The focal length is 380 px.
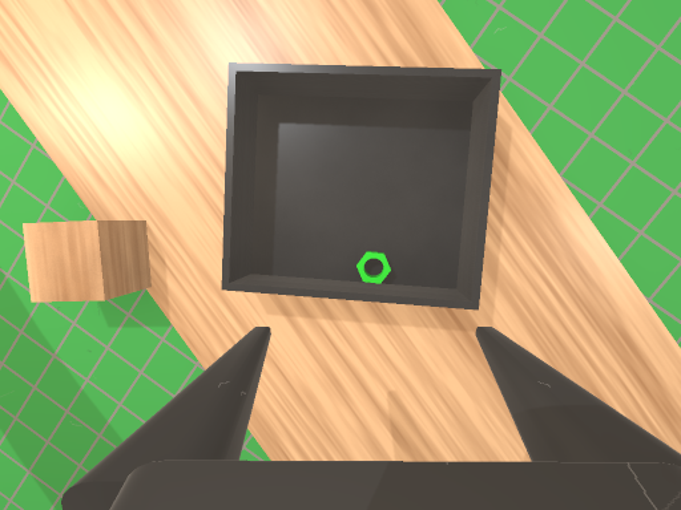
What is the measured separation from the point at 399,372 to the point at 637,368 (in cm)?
15.2

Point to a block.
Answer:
[87,259]

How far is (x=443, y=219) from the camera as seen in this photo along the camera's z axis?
0.248 m

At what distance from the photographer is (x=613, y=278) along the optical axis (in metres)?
0.244

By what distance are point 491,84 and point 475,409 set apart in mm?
204

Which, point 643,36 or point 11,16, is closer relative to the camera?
point 643,36

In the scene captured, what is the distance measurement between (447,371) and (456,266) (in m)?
0.072

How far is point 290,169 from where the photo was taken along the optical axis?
0.254m

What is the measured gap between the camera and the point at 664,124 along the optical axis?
23.5cm

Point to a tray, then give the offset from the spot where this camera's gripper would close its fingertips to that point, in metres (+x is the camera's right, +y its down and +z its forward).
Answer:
(358, 181), offset (0.000, -0.076, 0.113)

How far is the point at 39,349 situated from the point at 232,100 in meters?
0.242

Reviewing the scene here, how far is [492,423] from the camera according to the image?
259 mm

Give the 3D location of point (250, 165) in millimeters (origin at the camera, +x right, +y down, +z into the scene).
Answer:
(-58, -58, 247)

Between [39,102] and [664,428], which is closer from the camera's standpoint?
[664,428]

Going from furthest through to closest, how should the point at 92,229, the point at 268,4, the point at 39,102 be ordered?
1. the point at 39,102
2. the point at 268,4
3. the point at 92,229

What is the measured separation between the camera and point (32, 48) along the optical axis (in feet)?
0.874

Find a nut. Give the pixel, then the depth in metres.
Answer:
(373,278), 0.245 metres

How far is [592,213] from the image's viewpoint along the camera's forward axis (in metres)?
0.243

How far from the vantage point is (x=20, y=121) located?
0.274 m

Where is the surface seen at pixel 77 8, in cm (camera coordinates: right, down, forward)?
(-17.9, -16.8, 26.1)
